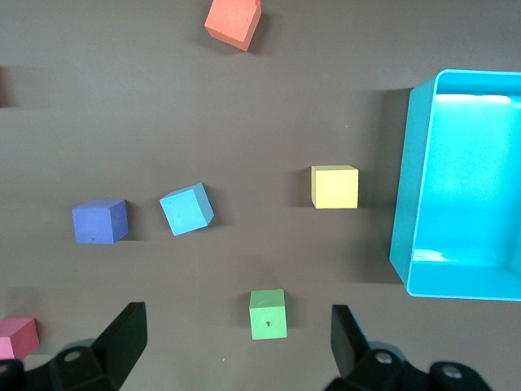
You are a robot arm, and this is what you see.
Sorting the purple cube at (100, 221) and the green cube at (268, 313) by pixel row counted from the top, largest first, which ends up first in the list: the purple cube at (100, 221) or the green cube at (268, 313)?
the green cube

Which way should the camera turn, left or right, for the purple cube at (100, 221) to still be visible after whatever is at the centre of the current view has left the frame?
left

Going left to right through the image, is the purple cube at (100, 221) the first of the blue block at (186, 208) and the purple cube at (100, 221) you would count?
yes

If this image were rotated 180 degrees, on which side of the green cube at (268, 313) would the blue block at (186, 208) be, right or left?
right

